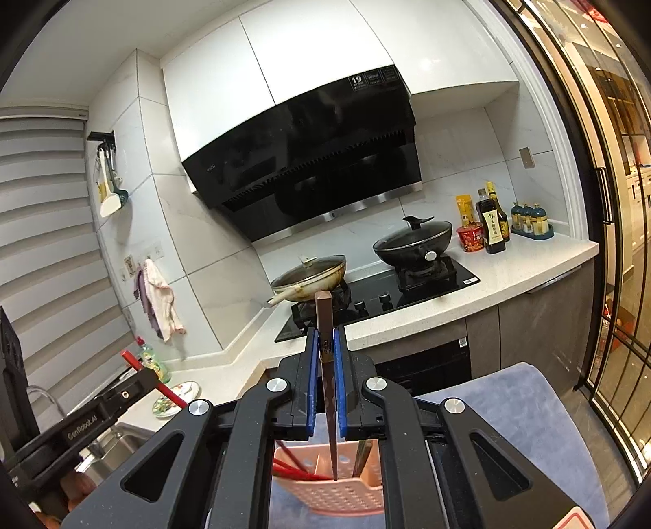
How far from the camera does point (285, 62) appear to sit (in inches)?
26.63

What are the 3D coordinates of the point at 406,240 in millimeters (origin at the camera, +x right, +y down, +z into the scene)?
(268, -111, 826)

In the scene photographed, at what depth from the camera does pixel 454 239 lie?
1133 mm

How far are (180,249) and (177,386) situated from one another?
0.49m

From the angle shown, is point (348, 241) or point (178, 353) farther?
point (348, 241)

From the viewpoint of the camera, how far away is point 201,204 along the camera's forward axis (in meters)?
0.94

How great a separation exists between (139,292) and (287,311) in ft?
2.23

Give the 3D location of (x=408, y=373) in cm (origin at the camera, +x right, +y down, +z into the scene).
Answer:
(26.3, 32.3, 74.1)

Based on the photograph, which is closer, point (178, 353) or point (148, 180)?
point (148, 180)

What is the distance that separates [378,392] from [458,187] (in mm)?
1269

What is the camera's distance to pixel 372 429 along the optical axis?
6.3cm

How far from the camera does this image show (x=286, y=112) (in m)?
0.73

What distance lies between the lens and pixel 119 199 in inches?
26.14

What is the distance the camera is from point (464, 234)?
3.210ft

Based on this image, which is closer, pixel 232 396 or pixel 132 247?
pixel 232 396

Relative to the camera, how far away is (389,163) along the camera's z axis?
3.189 feet

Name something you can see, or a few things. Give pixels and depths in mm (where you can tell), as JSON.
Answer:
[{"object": "blue-grey cloth", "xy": [521, 423]}, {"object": "dark brown chopstick", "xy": [324, 313], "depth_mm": 115}]

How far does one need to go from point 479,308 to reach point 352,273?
699mm
